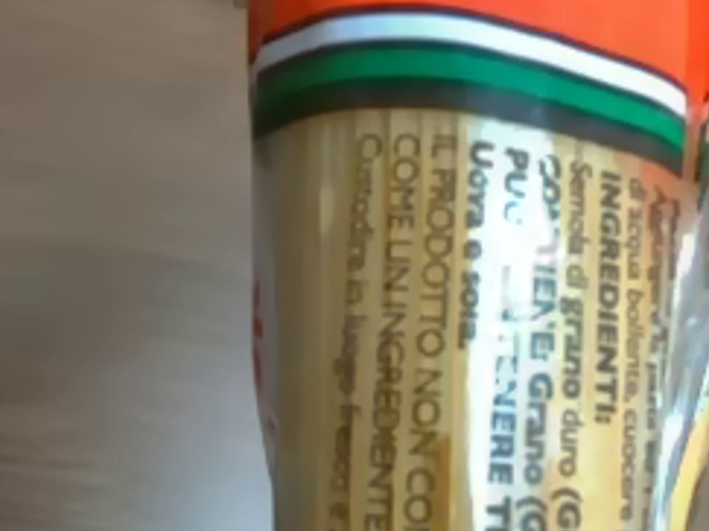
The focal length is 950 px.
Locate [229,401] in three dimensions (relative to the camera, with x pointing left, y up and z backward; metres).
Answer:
(0.064, -0.071, -0.496)

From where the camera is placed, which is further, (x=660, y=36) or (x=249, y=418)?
(x=249, y=418)

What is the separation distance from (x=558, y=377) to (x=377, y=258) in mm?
13

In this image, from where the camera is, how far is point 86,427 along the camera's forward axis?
47.5 centimetres

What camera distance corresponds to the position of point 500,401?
5.5 cm

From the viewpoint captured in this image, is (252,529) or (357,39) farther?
(252,529)

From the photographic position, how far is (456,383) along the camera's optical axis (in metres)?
0.055

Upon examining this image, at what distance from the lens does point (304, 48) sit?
0.201 ft

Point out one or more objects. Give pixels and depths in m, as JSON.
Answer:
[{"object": "pasta packet", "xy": [465, 383], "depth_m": 0.055}]

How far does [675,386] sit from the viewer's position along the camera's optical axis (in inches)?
2.54

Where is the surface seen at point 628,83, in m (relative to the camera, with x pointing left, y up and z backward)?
(-0.018, 0.012, -0.060)

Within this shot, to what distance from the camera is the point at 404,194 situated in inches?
2.24

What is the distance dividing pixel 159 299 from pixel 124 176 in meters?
0.070

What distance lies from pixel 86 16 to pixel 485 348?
20.98 inches

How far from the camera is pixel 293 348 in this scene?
0.196ft

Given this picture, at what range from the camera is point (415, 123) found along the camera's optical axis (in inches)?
2.26

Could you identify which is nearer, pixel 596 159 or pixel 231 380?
pixel 596 159

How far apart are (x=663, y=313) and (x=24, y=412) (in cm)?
45.1
